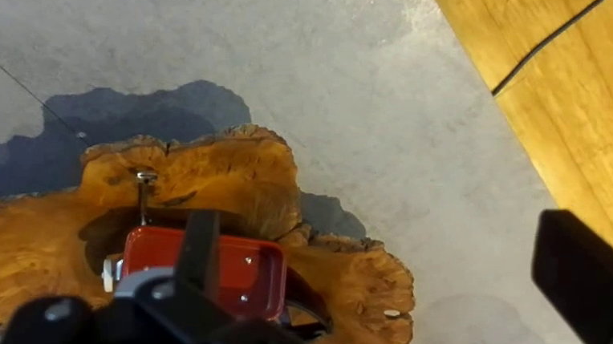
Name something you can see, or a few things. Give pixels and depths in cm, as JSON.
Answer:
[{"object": "slim handle", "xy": [144, 200], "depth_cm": 34.3}, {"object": "wooden bowl", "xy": [30, 238], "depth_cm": 34.7}, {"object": "toy cart", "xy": [248, 262], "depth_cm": 37.6}]

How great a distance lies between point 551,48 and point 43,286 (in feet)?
3.944

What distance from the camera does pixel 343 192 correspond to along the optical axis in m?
0.418

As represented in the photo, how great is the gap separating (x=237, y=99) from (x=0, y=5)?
14.3 centimetres

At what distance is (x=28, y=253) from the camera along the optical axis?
1.157 ft

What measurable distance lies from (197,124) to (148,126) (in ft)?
0.100

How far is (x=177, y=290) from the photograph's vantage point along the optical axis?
11.4 centimetres

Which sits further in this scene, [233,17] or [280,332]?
[233,17]

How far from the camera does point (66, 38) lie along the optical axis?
325mm

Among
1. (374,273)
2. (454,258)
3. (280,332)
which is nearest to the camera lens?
(280,332)

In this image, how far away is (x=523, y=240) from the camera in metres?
0.479

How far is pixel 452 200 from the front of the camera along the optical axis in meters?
0.443

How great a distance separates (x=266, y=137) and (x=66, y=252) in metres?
0.151

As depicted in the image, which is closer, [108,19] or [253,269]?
[108,19]

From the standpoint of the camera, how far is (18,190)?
0.363 meters

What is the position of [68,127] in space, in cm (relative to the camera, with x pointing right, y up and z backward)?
(-14.5, 2.7, -35.0)

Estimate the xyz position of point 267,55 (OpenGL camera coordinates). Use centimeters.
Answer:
(-2.4, 7.1, -35.6)

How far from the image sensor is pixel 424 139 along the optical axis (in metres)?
0.410
